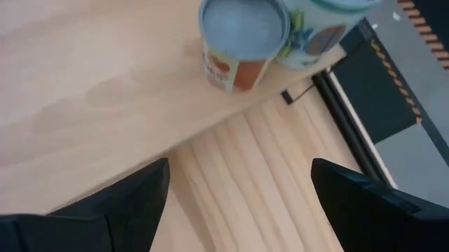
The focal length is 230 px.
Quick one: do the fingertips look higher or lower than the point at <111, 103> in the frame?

The fingertips are lower in the frame.

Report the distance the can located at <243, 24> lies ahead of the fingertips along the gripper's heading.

9.0 cm ahead.

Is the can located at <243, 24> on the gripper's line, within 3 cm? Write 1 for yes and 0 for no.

0

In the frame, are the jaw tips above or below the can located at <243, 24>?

The jaw tips appear below the can located at <243, 24> in the frame.

